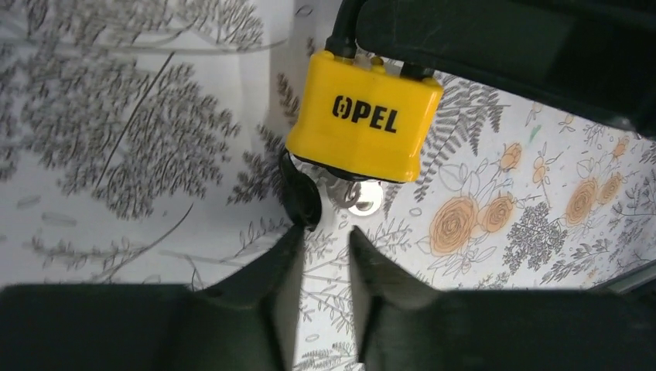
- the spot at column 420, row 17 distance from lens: 0.093 metres.
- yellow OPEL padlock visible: 1.
